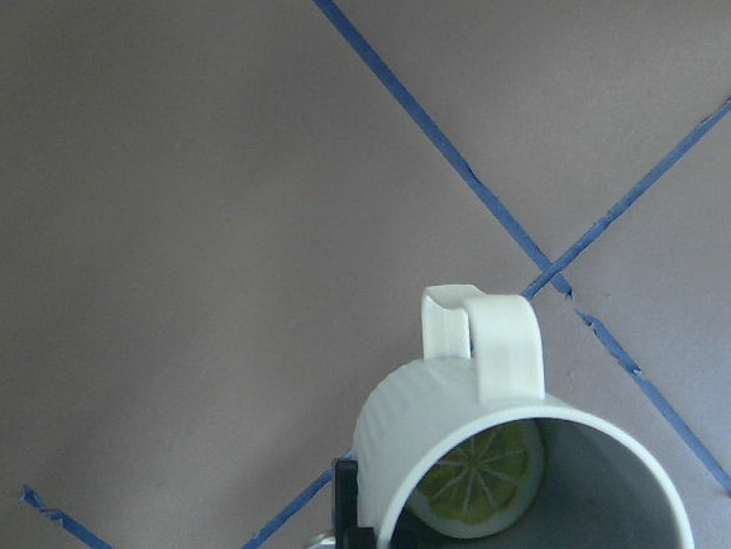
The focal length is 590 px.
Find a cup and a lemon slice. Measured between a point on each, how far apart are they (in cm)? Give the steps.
Cup: pixel (491, 448), depth ≈ 20.7 cm
Lemon slice: pixel (485, 485), depth ≈ 21.1 cm
Gap across the image ≈ 1.4 cm
Depth gap = 21.1 − 20.7 = 0.4 cm
Distance = √(gap across the image² + depth gap²) = √(1.4² + 0.4²) = 1.5 cm
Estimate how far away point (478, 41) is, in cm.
41.1
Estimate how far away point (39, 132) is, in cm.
38.2
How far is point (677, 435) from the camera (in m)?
0.510
